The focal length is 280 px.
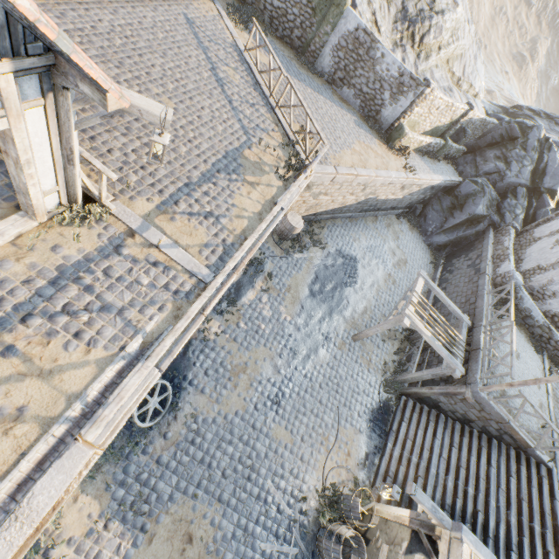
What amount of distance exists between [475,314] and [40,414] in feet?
51.5

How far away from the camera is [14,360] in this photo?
4391 millimetres

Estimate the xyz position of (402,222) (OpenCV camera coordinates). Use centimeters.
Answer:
(888, -414, 2023)

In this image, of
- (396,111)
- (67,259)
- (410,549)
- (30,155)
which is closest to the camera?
(30,155)

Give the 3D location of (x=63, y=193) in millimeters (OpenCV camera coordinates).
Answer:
(-4209, -1675, 5441)

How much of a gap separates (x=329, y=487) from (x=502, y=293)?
1143cm

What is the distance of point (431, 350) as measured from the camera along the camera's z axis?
1341 centimetres

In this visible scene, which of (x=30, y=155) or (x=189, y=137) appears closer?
(x=30, y=155)

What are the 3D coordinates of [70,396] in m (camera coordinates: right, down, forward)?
(-3.39, 1.89, 4.53)

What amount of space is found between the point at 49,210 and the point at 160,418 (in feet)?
19.0

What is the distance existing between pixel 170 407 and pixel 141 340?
144 inches

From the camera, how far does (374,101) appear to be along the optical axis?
1587cm

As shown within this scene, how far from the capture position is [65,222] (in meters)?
5.62

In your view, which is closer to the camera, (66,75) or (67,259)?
(66,75)

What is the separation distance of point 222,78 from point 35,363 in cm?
1139

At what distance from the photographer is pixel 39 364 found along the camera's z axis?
4.52 m

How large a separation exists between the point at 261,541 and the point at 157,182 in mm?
10033

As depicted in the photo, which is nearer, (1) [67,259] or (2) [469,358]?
(1) [67,259]

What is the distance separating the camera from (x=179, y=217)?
7.09 meters

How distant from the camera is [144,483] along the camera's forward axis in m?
7.00

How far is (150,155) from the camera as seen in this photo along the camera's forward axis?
5.01 meters

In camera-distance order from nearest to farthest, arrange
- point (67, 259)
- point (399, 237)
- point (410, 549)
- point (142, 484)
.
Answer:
point (67, 259), point (142, 484), point (410, 549), point (399, 237)

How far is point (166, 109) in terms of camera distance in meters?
4.36
